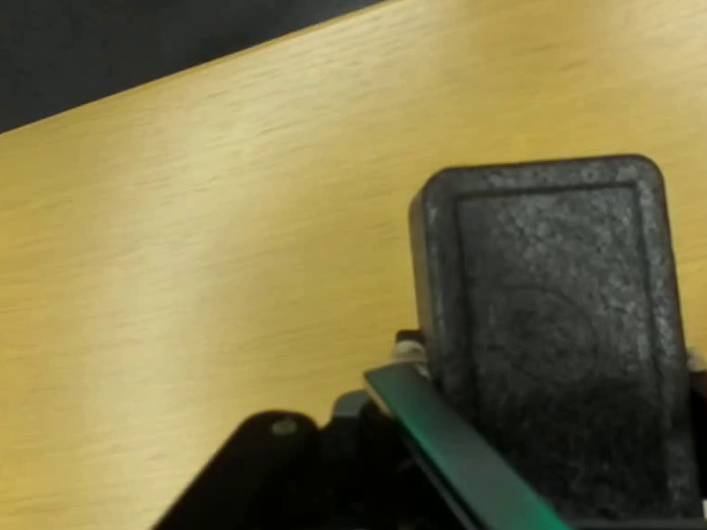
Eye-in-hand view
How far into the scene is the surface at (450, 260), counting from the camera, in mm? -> 127 mm.
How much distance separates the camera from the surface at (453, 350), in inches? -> 5 in.
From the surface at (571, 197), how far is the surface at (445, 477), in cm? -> 6 cm.
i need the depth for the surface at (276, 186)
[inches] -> 12 in.
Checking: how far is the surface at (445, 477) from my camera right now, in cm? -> 9 cm.
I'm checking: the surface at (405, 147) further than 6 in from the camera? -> Yes.
